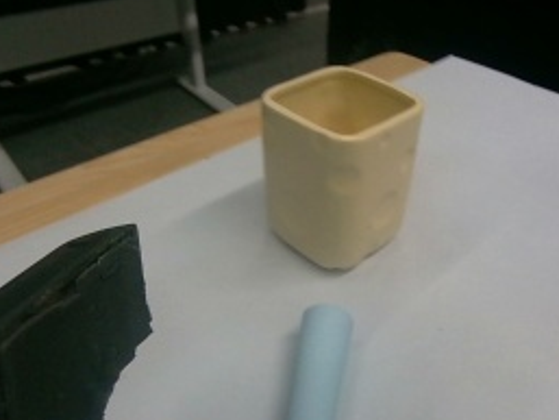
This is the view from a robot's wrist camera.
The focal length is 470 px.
The point at <433, 394> from the point at <283, 153>, distance in cm? Round it. Say it as you would aloud.
=> Seventeen centimetres.
The point at <212, 368> from the point at <138, 153>, distance in cm? Round it. Say it as you would aloud.
=> Twenty-nine centimetres.
The point at <305, 159> from the point at <442, 38>, distance in cm? Round it. Say it as you would aloud.
=> Eighty-two centimetres.
Ranking the point at <238, 57> and the point at <433, 394> by distance from the camera, which comes out farther?
=> The point at <238, 57>.
Of the point at <305, 159> and the point at <442, 38>, which sits deeper in the scene?
=> The point at <442, 38>.
please estimate depth for the point at <283, 153>
Use cm. Round it. Say it as you would aloud.
=> Thirty centimetres.
